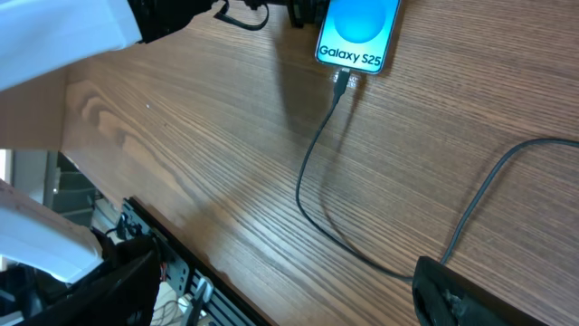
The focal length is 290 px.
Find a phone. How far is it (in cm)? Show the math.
Position in the image: (358, 22)
Edges: (324, 23), (390, 37)
Apparent size = √((390 - 324)² + (37 - 23)²) = 67 px
Real size ≈ 6.9 cm
Depth = focal length · real size / apparent size = 290 · 6.9 / 67 = 29.9 cm
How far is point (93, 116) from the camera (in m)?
0.69
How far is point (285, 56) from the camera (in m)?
0.38
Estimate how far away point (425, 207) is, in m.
0.29
